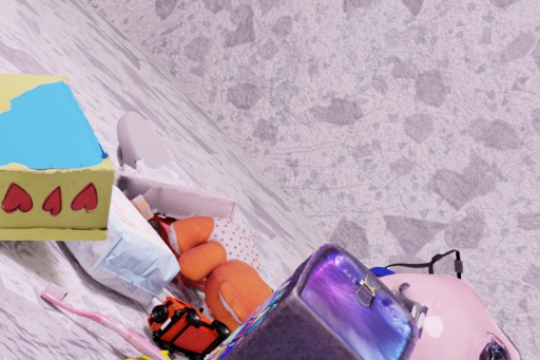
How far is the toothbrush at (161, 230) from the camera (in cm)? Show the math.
Edges: (140, 195), (190, 295)
Physical span parallel to the image plane ≈ 13.4 cm
Span in the image = √((190 - 140)² + (295 - 195)²) = 112 px
Focal length ≈ 970 px
Distance = focal length · physical span / span in the image = 970 · 13.4 / 112 = 116.1 cm
